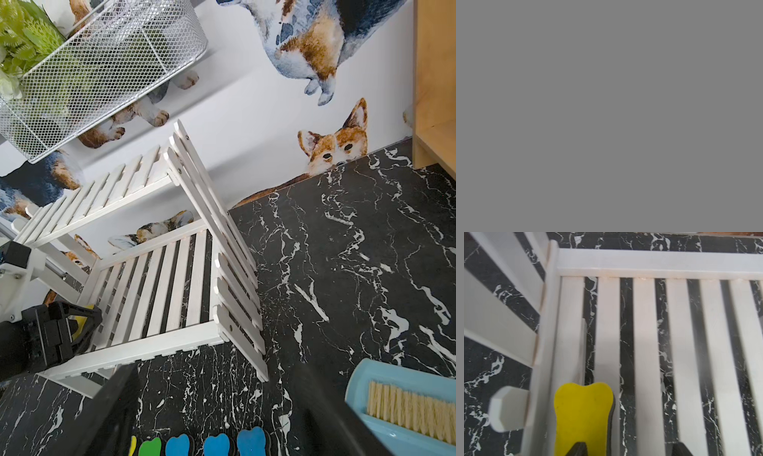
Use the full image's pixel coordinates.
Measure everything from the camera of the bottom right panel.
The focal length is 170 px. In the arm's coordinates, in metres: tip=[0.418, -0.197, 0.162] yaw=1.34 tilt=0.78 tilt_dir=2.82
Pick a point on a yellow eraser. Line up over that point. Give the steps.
Yellow eraser: pixel (583, 417)
Where the gripper would land: (622, 428)
Offset right in the image ≈ -0.029 m
Offset up in the image ≈ 0.017 m
Image right, in the arm's axes = (cos(yaw), sin(yaw)) = (cos(1.34), sin(1.34)) = (0.229, 0.973)
Image up, in the arm's axes = (-sin(yaw), cos(yaw)) = (-0.973, 0.229)
Move = offset right × image right + offset up × image up = -0.029 × (0.229, 0.973) + 0.017 × (-0.973, 0.229) = (-0.023, -0.024) m
New position = tip + move = (0.418, -0.197) + (-0.023, -0.024) = (0.395, -0.221) m
Distance to move = √((-0.023)² + (-0.024)²) = 0.033 m
Lined up already (within 0.02 m)? 0.033 ≥ 0.02, so no
